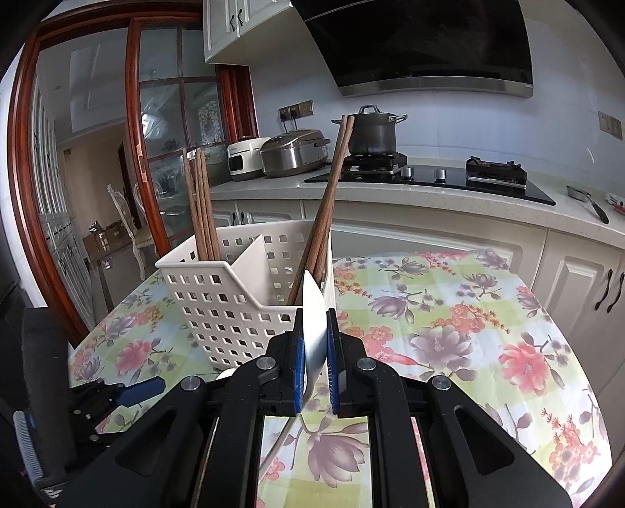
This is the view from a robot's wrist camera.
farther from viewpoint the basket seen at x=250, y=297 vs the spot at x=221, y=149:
The spot at x=221, y=149
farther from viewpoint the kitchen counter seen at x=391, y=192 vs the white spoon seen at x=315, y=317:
The kitchen counter
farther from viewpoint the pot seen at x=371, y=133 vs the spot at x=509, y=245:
The pot seen at x=371, y=133
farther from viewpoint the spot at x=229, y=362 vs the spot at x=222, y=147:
The spot at x=222, y=147
